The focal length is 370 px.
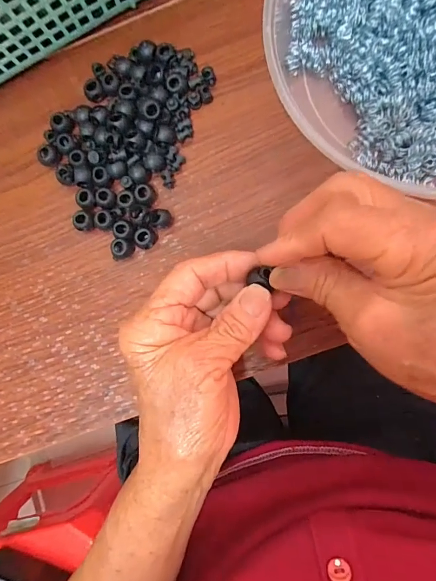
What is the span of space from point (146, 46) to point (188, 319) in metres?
0.215

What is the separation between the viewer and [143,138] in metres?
0.268

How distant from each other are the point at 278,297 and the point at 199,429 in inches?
3.14

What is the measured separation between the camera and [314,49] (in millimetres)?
261

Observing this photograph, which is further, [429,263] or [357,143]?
[357,143]

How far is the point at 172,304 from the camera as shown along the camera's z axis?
0.187 m

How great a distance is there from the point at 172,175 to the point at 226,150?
0.045 m

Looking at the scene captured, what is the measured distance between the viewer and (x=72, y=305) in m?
0.275

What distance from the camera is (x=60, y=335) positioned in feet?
0.900

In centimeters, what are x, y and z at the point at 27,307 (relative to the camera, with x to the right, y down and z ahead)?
(-14.4, 1.2, 28.1)

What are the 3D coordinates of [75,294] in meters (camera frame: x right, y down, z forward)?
(-0.106, 0.003, 0.276)

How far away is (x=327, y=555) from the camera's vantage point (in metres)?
0.212

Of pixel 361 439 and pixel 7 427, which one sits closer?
pixel 7 427

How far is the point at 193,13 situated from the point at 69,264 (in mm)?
219

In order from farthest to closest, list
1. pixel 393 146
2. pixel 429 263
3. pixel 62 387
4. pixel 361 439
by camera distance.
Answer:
pixel 361 439, pixel 62 387, pixel 393 146, pixel 429 263

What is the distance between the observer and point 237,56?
286 mm

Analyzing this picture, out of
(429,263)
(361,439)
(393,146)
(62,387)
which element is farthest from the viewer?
(361,439)

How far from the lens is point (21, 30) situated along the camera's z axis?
0.256m

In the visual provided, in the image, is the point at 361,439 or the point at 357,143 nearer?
the point at 357,143

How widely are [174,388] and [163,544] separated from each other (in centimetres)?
9.7

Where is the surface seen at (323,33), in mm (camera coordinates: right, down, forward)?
(73, -178, 258)

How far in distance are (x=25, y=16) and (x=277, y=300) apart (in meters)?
0.251

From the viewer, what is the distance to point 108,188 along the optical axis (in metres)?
0.274
